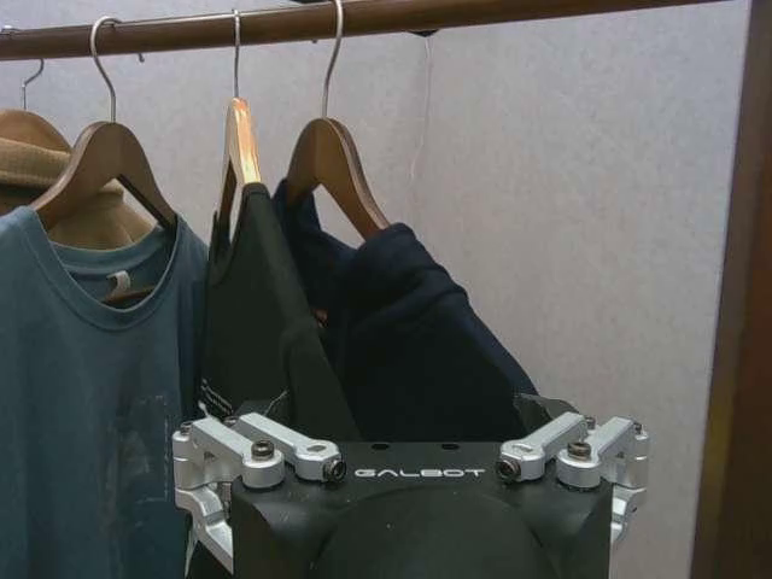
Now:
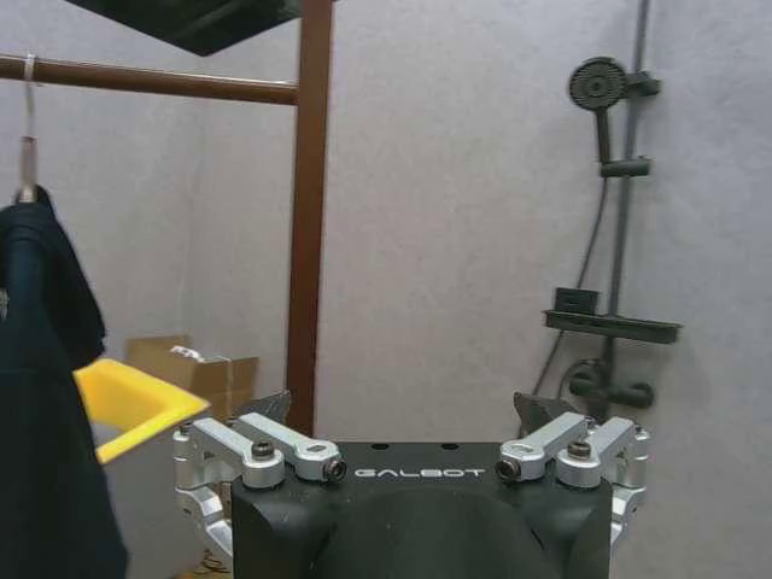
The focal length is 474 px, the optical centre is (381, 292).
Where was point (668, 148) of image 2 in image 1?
out of view
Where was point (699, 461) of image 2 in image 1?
out of view
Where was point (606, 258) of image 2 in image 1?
out of view
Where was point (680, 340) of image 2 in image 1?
out of view
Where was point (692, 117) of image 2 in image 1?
out of view
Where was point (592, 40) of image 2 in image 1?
out of view
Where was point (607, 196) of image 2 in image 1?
out of view
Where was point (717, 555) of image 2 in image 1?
out of view
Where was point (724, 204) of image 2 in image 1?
out of view
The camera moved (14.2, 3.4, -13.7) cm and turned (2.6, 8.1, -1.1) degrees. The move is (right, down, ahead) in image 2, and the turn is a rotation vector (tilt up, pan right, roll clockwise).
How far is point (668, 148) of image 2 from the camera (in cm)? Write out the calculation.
Same point in image 1: out of view, so can't triangulate
Depth by eye ≈ 105.8 cm
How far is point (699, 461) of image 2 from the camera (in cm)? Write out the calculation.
Same point in image 1: out of view, so can't triangulate
Depth by eye ≈ 102.6 cm
